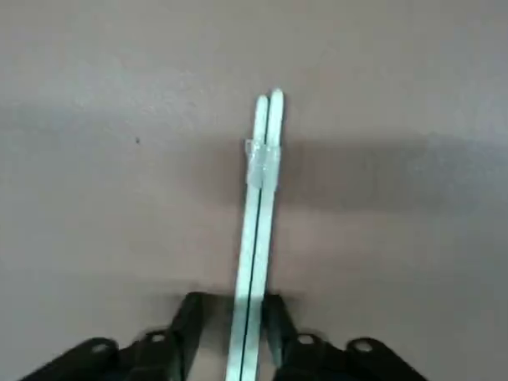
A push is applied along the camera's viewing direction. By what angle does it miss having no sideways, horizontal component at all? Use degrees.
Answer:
roughly 9°
